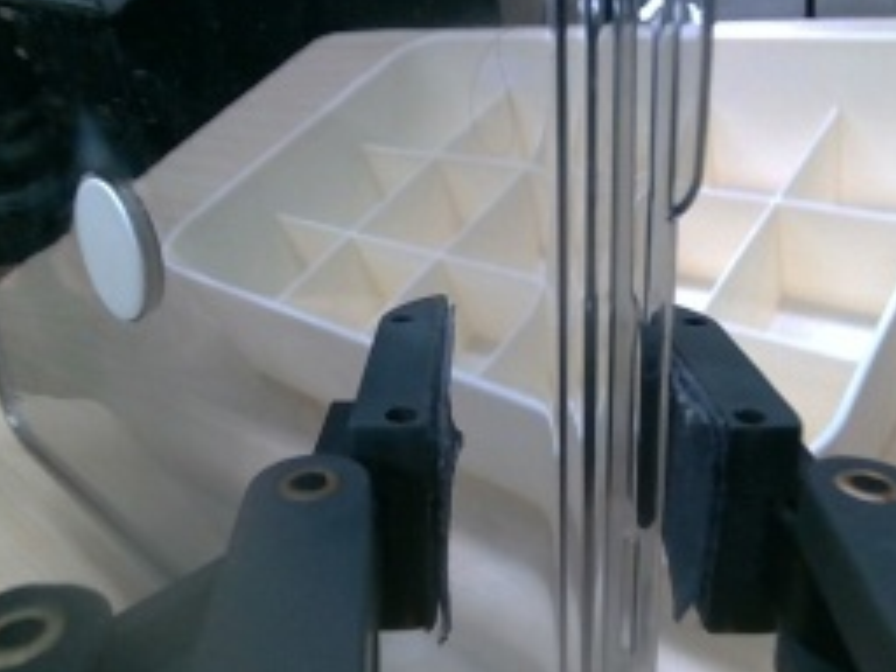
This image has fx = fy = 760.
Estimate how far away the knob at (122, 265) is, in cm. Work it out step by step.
Actual span ≈ 4.1 cm
Endpoints: (101, 176), (136, 319)
Span in the image = √((136 − 101)² + (319 − 176)²) = 147 px
Depth = focal length × actual span ÷ span in the image = 760 × 4.1 ÷ 147 = 21.2 cm
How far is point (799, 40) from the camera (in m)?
0.29
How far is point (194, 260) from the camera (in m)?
0.20
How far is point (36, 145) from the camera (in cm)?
23.0
